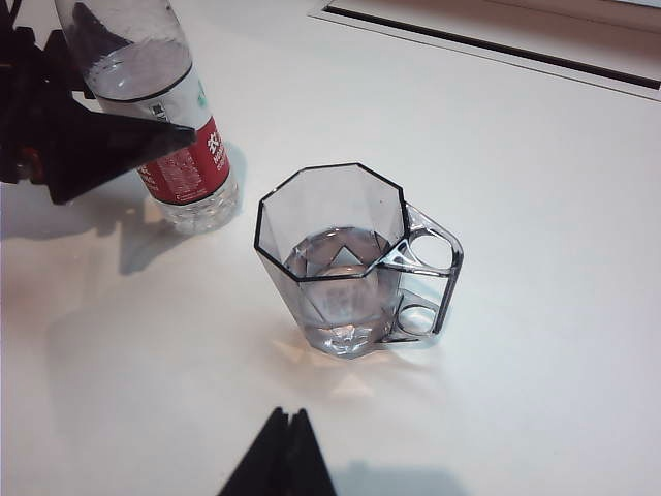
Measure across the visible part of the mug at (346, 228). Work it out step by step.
Physical size ≈ 12.5 cm
Edges: (310, 167), (412, 340)
Size in pixels = √((412 - 310)² + (340 - 167)²) = 201 px
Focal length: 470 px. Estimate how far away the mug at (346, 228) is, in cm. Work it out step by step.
Distance from the camera = focal length × physical size / size in pixels = 470 × 12.5 / 201 = 29.2 cm
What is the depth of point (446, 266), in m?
0.336
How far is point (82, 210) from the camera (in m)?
0.408
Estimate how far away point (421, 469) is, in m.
0.258
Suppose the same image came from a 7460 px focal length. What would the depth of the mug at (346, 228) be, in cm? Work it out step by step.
Distance from the camera = focal length × physical size / size in pixels = 7460 × 12.5 / 201 = 463.9 cm
